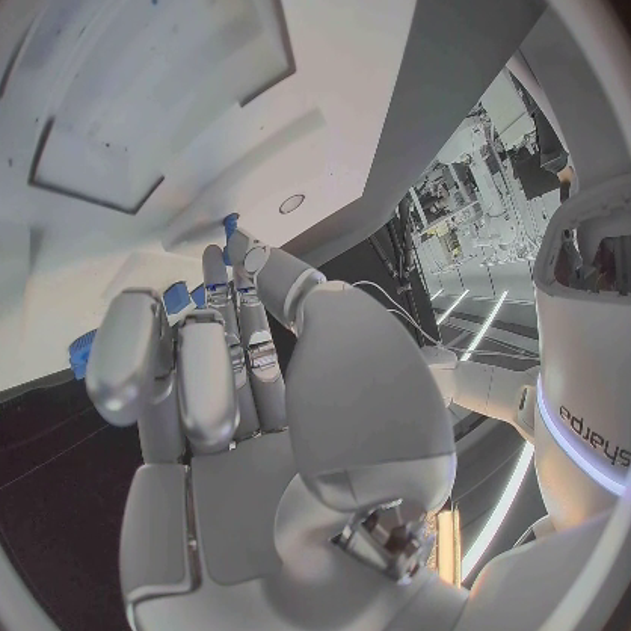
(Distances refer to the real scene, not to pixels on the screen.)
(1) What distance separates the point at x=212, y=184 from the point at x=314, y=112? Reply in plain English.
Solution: Measured in 3D, the distance from the point at x=212, y=184 to the point at x=314, y=112 is 2.3 inches.
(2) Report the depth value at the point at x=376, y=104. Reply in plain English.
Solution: In this image, the depth of the point at x=376, y=104 is roughly 3.7 inches.
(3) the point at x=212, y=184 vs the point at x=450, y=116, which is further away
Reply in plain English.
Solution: Of the two, the point at x=212, y=184 and the point at x=450, y=116, the farther is the point at x=450, y=116.
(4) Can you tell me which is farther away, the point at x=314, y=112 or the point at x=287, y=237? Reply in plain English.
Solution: Of the point at x=314, y=112 and the point at x=287, y=237, the more distant from the viewpoint is the point at x=287, y=237.
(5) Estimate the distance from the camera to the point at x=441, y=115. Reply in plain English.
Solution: The point at x=441, y=115 sits 5.4 inches from the camera.
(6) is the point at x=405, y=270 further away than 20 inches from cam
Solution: yes
